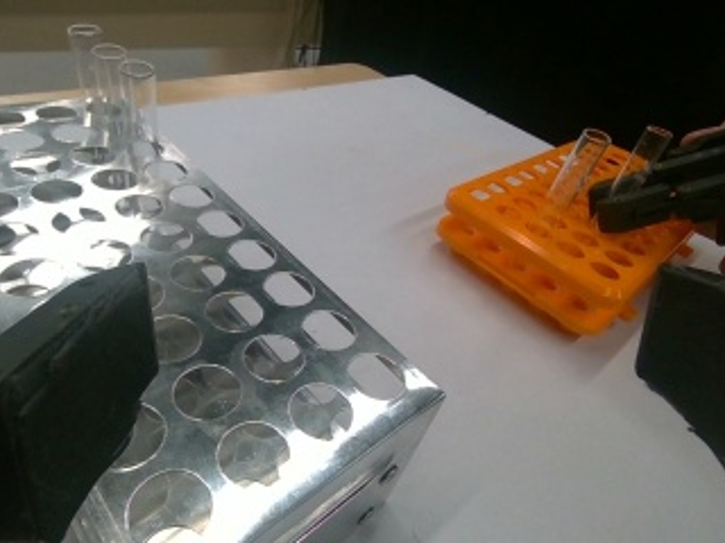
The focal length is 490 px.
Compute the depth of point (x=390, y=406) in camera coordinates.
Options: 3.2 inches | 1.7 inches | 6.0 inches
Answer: 6.0 inches
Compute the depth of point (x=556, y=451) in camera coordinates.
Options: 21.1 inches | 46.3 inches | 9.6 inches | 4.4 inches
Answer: 9.6 inches
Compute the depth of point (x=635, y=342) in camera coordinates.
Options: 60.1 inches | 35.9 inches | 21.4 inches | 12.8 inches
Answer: 12.8 inches
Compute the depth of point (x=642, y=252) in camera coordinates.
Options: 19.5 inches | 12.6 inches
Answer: 12.6 inches
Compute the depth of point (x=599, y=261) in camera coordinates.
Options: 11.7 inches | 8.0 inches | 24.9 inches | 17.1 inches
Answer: 11.7 inches
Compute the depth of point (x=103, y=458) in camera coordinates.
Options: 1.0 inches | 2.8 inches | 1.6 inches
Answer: 2.8 inches
